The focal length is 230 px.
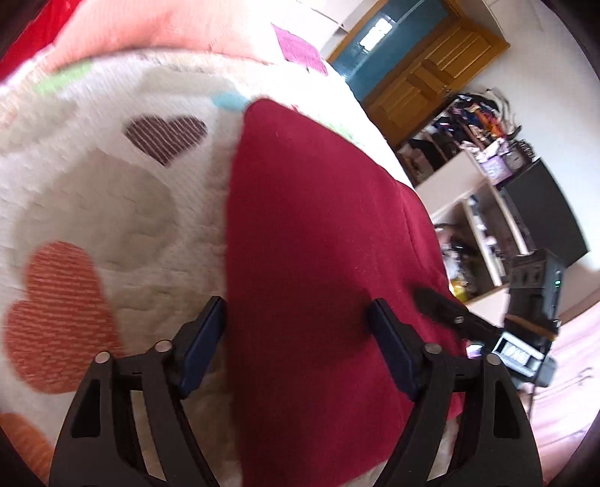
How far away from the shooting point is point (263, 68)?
32.0 cm

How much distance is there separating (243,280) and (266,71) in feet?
1.257

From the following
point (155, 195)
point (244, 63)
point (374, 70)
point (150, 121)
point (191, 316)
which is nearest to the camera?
point (191, 316)

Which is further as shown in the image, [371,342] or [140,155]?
[140,155]

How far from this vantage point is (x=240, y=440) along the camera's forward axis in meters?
0.089

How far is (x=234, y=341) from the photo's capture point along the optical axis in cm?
10.9

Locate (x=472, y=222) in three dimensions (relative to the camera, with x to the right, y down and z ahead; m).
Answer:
(1.071, -0.139, 1.113)

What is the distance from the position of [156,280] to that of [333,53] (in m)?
2.742

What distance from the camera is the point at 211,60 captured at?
255mm

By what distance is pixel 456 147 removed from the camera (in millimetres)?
1437

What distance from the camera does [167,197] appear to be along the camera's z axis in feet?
0.454

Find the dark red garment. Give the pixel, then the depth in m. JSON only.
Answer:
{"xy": [319, 244], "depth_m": 0.123}

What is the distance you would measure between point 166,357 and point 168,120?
0.199 meters

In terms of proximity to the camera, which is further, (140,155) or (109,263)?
(140,155)

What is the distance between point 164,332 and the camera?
0.331 feet

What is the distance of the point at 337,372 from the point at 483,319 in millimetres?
109

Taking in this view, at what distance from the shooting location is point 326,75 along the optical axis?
0.492 m

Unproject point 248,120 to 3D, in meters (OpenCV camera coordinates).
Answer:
(-0.039, -0.101, 0.166)
